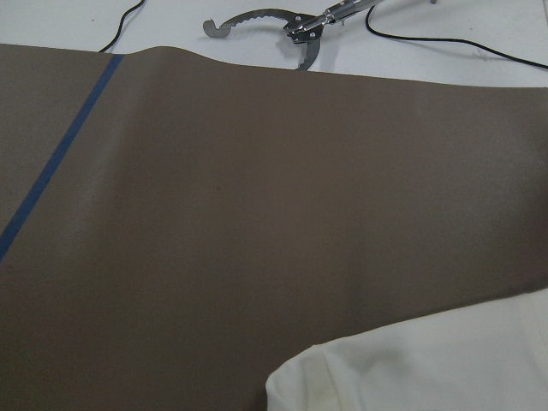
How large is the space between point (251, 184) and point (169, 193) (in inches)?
2.10

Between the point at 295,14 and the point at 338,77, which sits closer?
the point at 338,77

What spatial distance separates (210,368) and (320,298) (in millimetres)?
67

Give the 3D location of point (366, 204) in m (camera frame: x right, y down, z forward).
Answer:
(0.056, -0.002, 0.243)

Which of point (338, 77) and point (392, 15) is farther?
point (392, 15)

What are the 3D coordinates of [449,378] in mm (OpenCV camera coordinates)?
(83, 82, 190)

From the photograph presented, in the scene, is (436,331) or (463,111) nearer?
(436,331)

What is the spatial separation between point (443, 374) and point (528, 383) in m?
0.039

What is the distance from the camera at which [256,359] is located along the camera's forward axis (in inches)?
7.93

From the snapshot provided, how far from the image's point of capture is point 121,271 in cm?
23.1

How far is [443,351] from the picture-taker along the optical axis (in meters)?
0.196

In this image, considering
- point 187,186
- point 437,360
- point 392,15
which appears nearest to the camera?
point 437,360

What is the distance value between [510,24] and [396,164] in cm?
35.4

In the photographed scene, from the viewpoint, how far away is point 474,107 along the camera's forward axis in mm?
276

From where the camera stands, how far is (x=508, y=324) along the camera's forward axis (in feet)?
0.655

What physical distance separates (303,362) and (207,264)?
0.077 meters

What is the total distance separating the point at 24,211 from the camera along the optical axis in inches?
10.15

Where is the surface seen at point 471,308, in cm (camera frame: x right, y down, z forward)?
(10.2, 5.2, 20.6)

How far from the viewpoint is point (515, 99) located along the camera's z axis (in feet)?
0.907

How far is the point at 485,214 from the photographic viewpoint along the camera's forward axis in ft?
0.768

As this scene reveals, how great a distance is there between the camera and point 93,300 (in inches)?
8.79

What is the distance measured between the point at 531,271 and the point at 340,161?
0.408 ft

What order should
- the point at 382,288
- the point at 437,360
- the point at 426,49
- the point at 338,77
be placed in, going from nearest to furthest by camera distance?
the point at 437,360 < the point at 382,288 < the point at 338,77 < the point at 426,49
